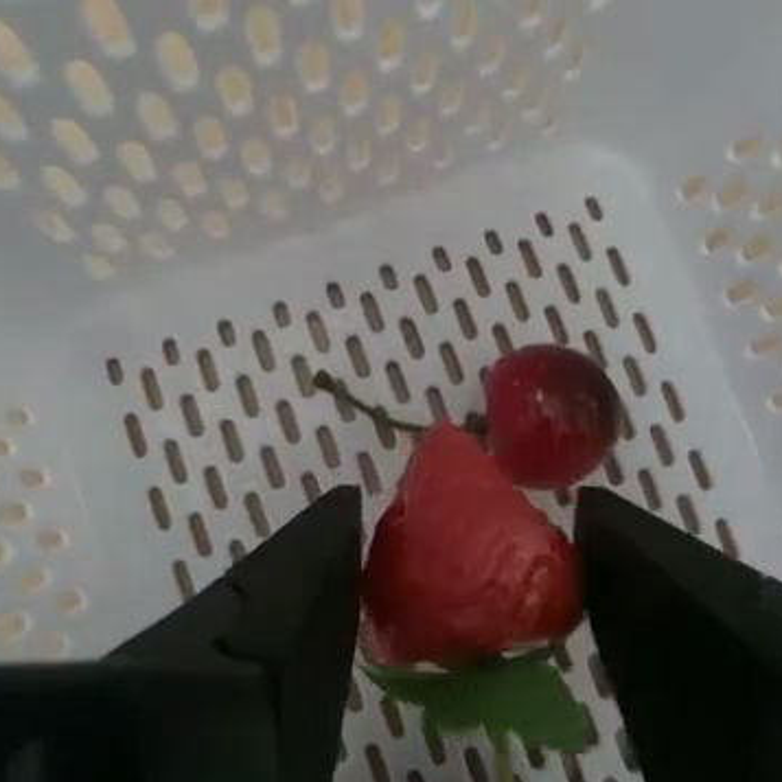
Operator: Tell me how wide the red ball near (550, 412) is. Use centimeters.
Robot: 2.4 centimetres
